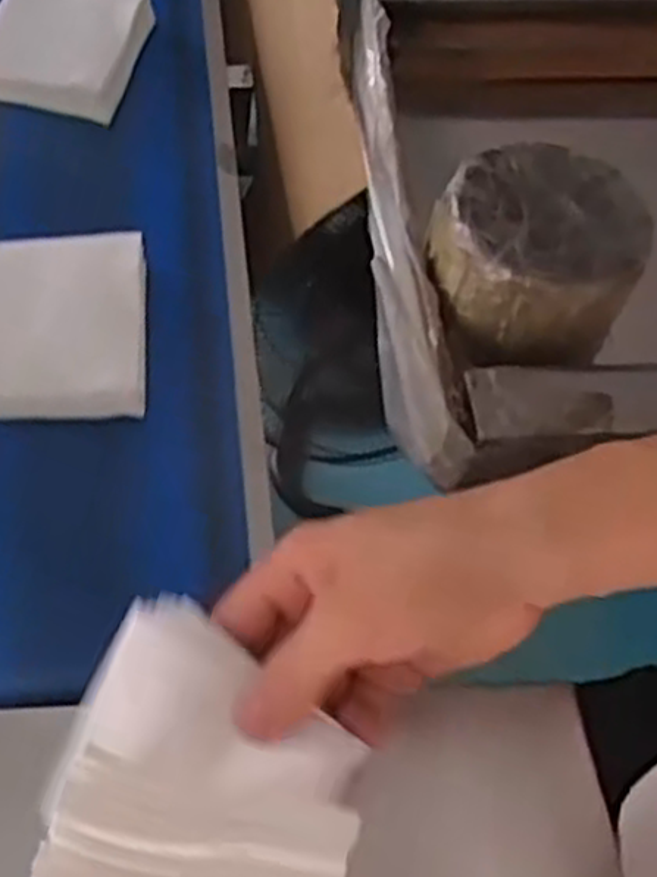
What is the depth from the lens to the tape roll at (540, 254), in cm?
46.6
